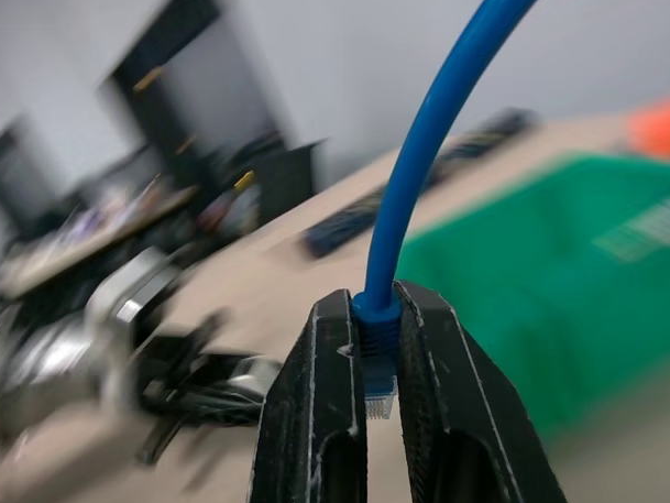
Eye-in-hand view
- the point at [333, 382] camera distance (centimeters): 6
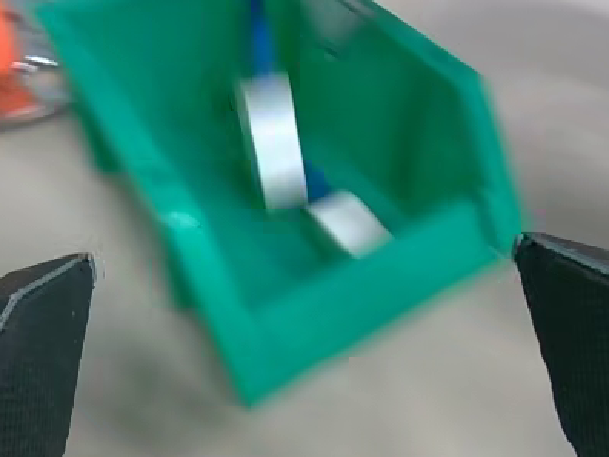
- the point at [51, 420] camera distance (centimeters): 8
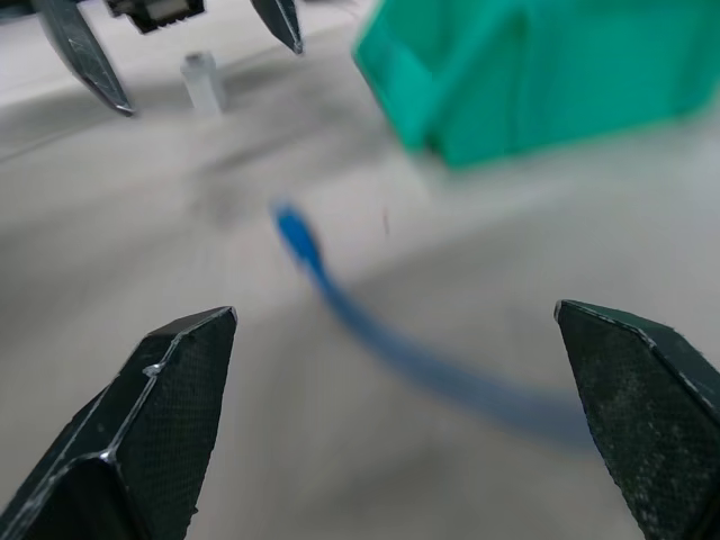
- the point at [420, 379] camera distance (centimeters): 13
